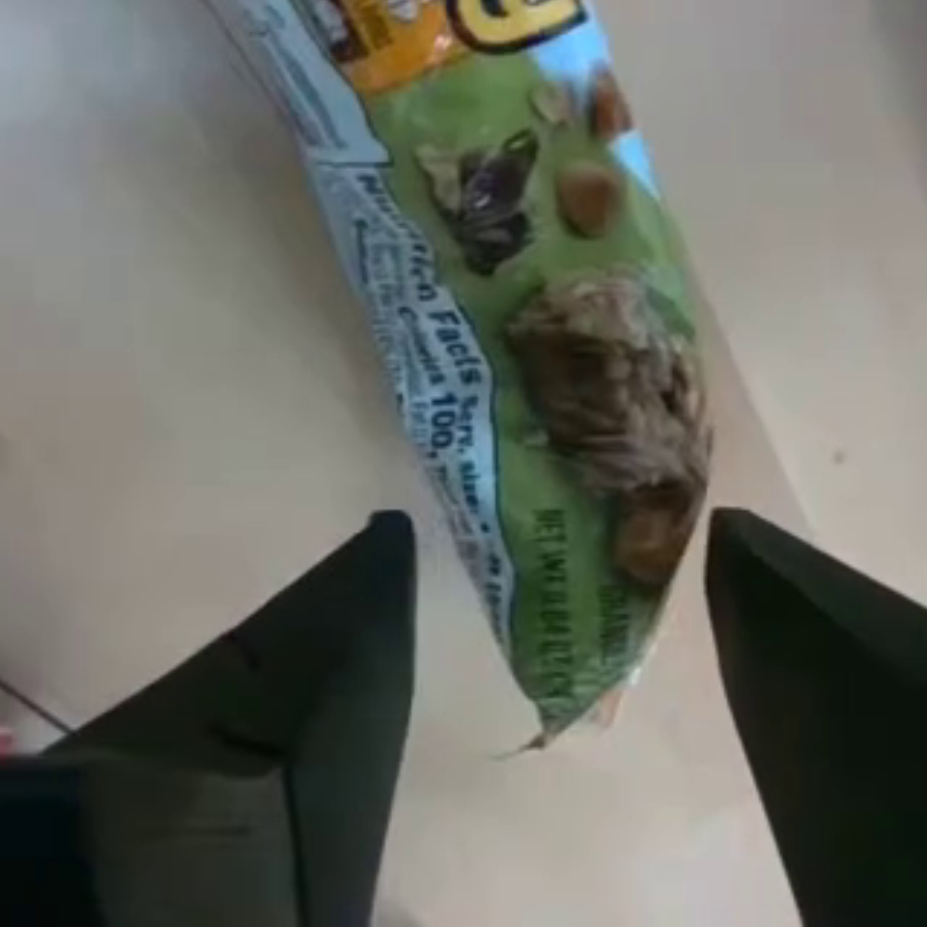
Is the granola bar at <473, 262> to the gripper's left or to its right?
Left, that's it.
